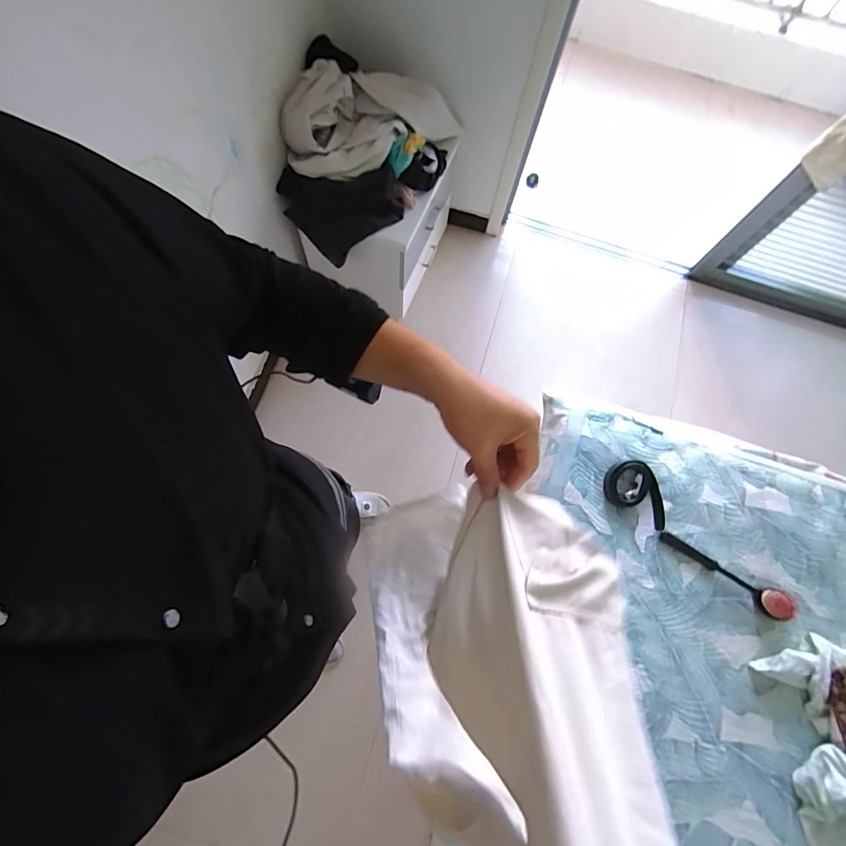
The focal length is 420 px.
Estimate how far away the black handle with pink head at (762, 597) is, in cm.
106.7
